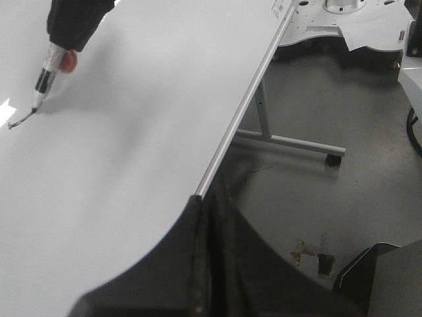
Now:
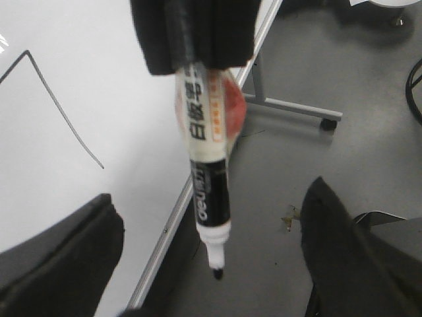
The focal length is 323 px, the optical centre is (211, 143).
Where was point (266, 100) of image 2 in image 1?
[272, 137]
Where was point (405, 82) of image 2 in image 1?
[406, 120]
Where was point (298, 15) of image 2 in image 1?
[301, 61]
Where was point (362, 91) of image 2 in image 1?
[364, 129]
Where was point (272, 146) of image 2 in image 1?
[279, 181]
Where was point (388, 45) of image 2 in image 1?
[387, 87]
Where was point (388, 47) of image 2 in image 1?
[387, 88]
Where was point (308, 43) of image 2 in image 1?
[311, 86]
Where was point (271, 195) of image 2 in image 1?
[280, 229]
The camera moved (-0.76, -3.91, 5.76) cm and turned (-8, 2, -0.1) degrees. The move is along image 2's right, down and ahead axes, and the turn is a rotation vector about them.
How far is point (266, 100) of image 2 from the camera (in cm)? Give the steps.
Same point in image 1: (272, 137)
Lens distortion: small
Without the rotation = (272, 137) rotated by (8, -2, 0.1) degrees = (261, 92)
Disparity in y = 92 - 100 = -8 px, too small to triangulate
Estimated depth ≈ 120.9 cm
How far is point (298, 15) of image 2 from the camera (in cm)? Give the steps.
Same point in image 1: (301, 61)
Lens distortion: small
Without the rotation = (301, 61) rotated by (8, -2, 0.1) degrees = (293, 12)
Disparity in x = 293 - 298 = -5 px, too small to triangulate
Estimated depth ≈ 151.3 cm
